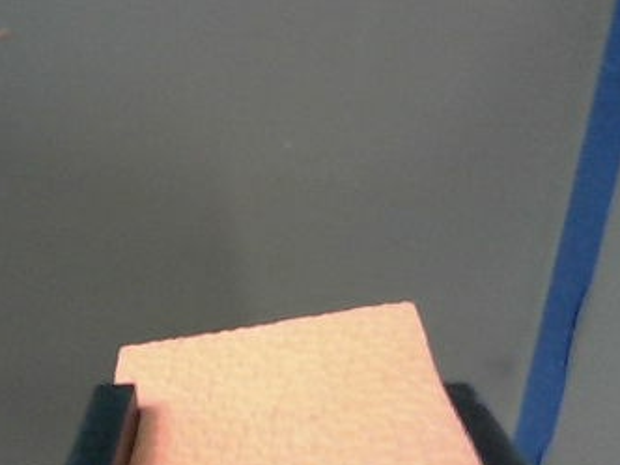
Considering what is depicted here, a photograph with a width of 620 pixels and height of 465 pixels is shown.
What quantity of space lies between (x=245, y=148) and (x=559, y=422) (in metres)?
0.10

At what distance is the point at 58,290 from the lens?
0.677ft

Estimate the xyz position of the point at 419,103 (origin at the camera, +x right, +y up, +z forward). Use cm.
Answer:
(2.5, 2.9, 20.2)

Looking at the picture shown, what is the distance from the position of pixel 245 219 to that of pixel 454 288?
0.05 metres

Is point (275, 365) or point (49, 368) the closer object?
point (275, 365)

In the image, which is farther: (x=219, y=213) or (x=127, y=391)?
(x=219, y=213)

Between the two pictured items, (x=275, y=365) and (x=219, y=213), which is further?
(x=219, y=213)

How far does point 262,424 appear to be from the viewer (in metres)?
0.15

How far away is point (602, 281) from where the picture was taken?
217mm

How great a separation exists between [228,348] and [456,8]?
9.0cm

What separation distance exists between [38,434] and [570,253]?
138 millimetres

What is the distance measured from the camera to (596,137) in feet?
0.68

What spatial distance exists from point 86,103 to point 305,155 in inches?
2.03

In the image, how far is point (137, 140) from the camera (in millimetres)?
198

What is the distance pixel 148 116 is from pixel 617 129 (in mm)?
107

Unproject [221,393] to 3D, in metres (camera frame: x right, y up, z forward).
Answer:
(-0.016, -0.029, 0.157)

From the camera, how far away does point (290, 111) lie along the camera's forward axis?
0.655ft

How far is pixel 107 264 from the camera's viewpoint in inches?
8.10

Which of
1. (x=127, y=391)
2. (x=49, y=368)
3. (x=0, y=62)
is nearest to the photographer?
(x=127, y=391)

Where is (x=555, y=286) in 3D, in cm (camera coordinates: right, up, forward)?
(5.8, -1.3, 21.7)

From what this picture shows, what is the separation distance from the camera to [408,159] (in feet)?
0.67

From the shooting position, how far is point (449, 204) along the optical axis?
0.686 ft

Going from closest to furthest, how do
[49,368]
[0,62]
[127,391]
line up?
[127,391] < [0,62] < [49,368]
